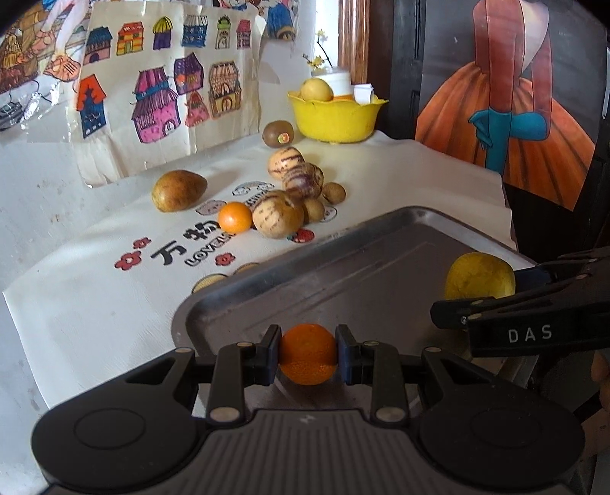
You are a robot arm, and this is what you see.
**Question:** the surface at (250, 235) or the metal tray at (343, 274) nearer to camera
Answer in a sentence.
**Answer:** Checking the surface at (250, 235) against the metal tray at (343, 274), the one with less depth is the metal tray at (343, 274).

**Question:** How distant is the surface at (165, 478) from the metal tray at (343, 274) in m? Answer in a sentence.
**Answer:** The distance of the metal tray at (343, 274) from the surface at (165, 478) is about 0.215 m.

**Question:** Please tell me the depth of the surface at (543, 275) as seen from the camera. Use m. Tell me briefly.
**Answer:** The depth at the surface at (543, 275) is 0.156 m.

